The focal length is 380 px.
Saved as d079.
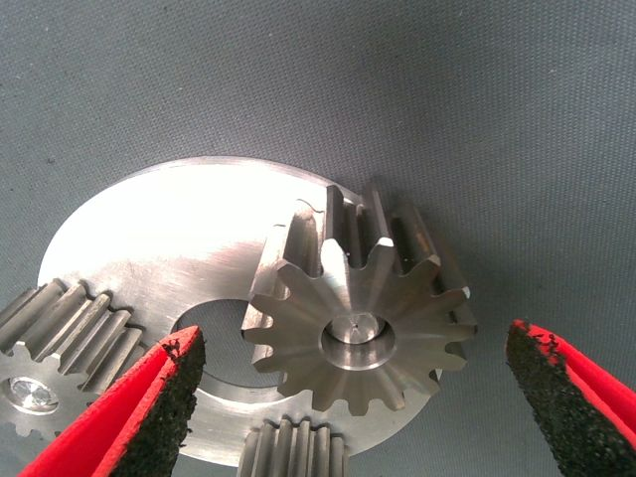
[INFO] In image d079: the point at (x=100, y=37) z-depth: 0.090 m
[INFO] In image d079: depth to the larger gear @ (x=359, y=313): 0.084 m
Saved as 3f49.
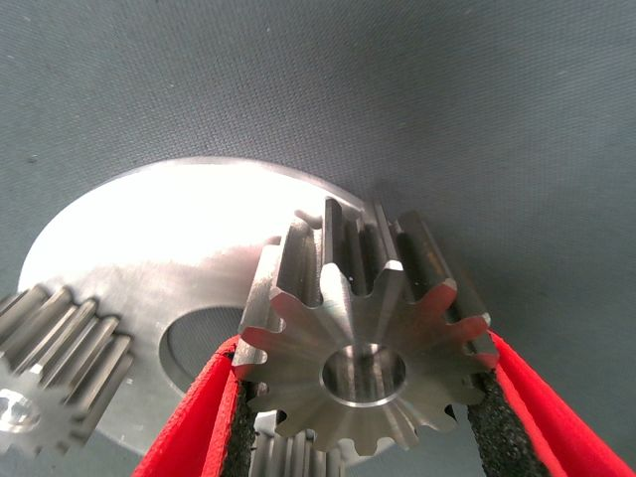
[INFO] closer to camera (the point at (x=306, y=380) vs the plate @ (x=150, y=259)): the point at (x=306, y=380)
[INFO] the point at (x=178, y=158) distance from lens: 0.099 m
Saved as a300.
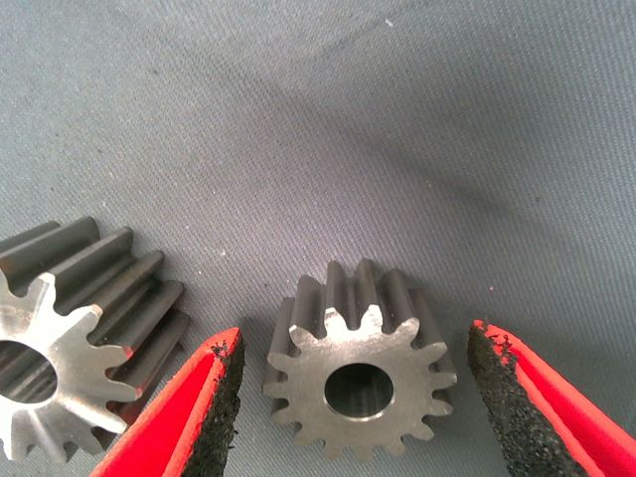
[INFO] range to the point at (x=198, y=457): 0.064 m
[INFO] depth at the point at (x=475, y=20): 0.081 m
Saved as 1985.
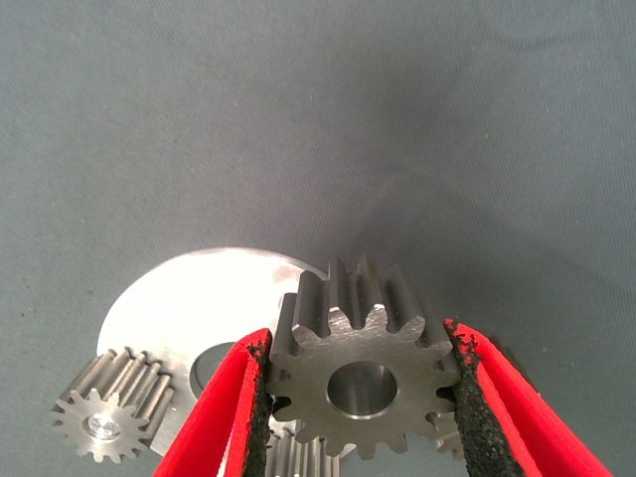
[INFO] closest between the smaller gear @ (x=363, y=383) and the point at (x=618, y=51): the smaller gear @ (x=363, y=383)
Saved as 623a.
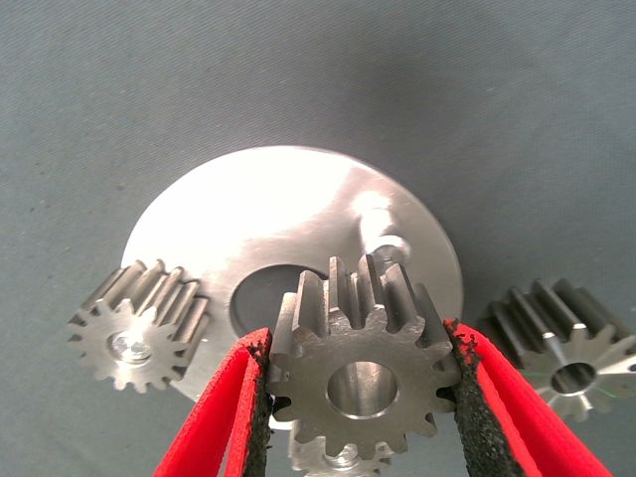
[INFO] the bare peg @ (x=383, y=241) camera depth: 0.132 m
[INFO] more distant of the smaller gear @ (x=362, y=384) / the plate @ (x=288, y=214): the plate
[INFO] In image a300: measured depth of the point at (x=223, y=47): 0.083 m
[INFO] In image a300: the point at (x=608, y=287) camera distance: 0.100 m
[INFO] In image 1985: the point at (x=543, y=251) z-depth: 0.163 m
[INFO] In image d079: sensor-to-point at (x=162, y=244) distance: 0.110 m
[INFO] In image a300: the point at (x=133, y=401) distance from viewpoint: 0.085 m
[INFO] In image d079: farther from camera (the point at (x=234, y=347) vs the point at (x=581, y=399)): the point at (x=234, y=347)
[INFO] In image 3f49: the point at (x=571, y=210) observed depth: 0.106 m
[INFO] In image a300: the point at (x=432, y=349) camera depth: 0.079 m
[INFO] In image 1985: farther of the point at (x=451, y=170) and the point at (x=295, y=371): the point at (x=451, y=170)
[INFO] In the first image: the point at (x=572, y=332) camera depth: 0.132 m
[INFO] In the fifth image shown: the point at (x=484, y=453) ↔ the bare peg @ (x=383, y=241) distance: 0.073 m
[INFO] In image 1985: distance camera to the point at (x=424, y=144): 0.146 m
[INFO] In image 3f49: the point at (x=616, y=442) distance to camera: 0.156 m
